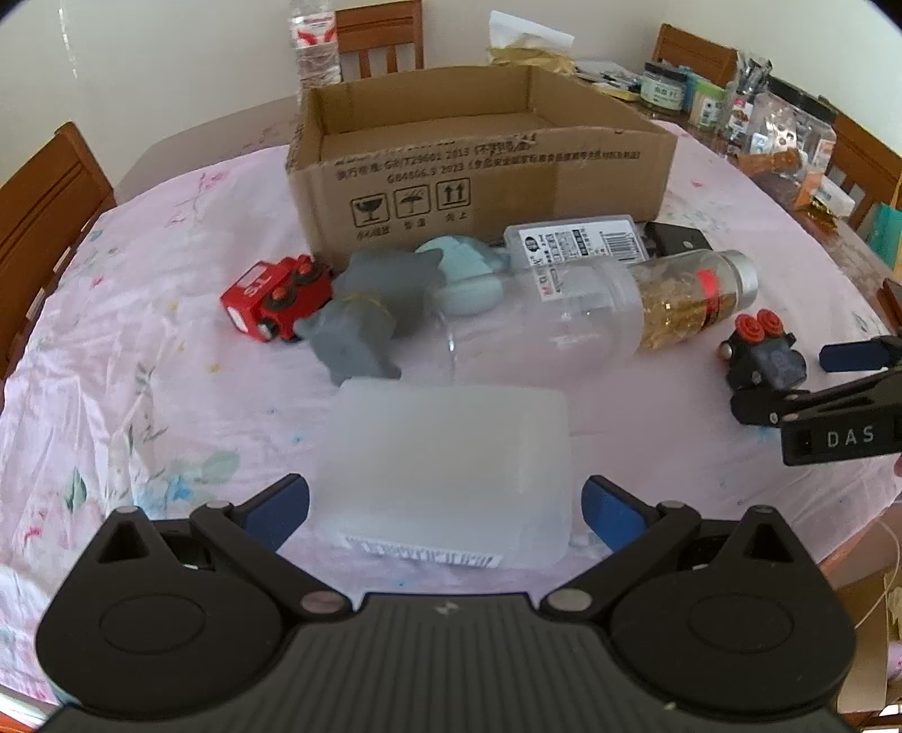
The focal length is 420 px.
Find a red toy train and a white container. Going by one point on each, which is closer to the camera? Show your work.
Red toy train: pixel (270, 296), depth ≈ 20.2 cm
White container: pixel (437, 474), depth ≈ 13.1 cm
Depths: 13.1 < 20.2
Answer: white container
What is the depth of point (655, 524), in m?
0.082
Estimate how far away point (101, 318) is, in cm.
23.7
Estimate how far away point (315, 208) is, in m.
0.205
